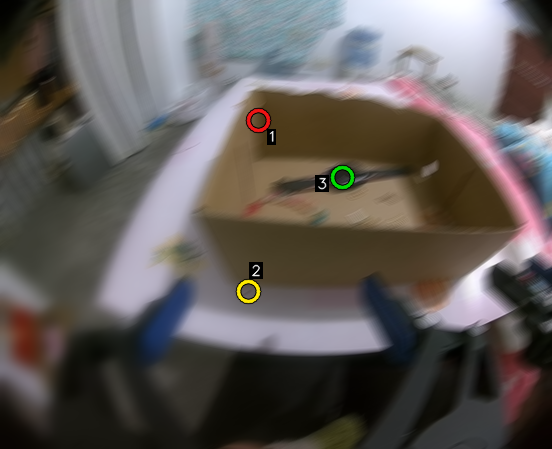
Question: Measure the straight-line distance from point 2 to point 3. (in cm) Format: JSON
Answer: {"estimate_cm": 20.5}

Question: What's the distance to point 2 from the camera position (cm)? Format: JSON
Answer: {"estimate_cm": 21.0}

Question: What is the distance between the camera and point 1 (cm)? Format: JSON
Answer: {"estimate_cm": 30.1}

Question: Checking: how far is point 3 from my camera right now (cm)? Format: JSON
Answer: {"estimate_cm": 29.8}

